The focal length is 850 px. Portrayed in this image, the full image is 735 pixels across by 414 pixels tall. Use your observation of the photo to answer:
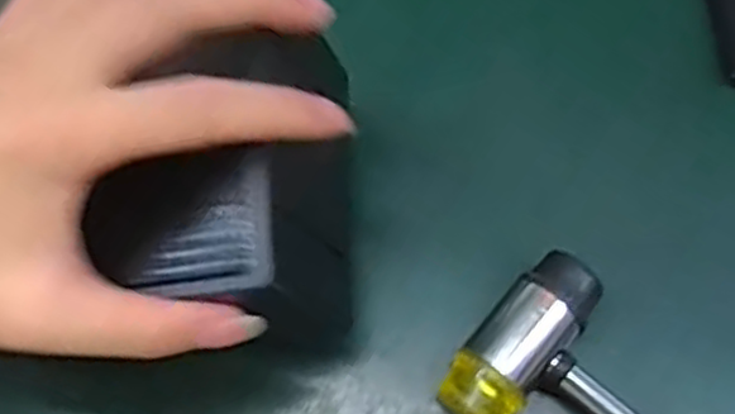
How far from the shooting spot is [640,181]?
38.6 centimetres

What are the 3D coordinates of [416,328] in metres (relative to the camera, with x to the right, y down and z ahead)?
(0.022, 0.054, 0.379)

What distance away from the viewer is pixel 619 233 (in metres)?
0.381

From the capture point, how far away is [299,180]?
1.310 ft

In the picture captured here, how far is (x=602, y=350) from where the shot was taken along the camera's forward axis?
14.48 inches

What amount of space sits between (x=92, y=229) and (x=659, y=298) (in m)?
0.238

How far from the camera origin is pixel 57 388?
387 mm

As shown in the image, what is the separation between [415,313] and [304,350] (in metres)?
0.052

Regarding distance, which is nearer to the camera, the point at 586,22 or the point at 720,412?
the point at 720,412

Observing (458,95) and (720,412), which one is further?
(458,95)

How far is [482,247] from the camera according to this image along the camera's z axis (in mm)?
389

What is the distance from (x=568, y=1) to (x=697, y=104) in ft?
0.266

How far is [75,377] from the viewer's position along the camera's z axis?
38.8 centimetres

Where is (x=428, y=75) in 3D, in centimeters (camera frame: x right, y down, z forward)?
(3.0, -6.3, 41.4)

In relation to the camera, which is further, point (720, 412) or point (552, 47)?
point (552, 47)

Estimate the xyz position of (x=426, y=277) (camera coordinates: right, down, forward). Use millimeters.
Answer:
(28, 32, 387)

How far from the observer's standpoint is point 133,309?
10.61 inches

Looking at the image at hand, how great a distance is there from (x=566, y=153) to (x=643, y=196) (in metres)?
0.041

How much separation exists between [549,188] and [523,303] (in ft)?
0.234

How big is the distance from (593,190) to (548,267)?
0.056 metres

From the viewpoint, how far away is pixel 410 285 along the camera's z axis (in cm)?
38.6
